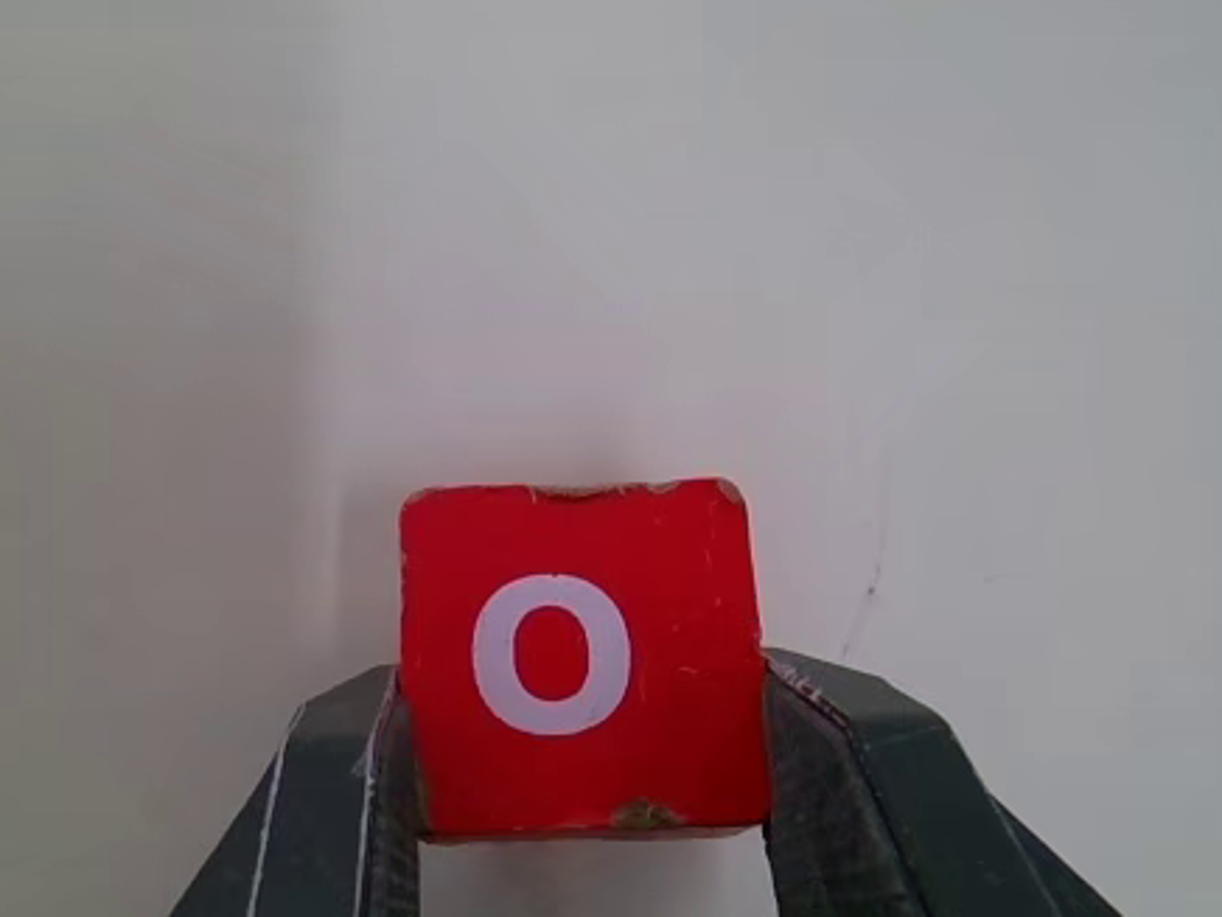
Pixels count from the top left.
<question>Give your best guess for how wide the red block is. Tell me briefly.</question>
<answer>For the red block, the width is 0.031 m.</answer>
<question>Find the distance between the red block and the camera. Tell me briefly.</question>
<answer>The range from the camera to the red block is 0.096 m.</answer>
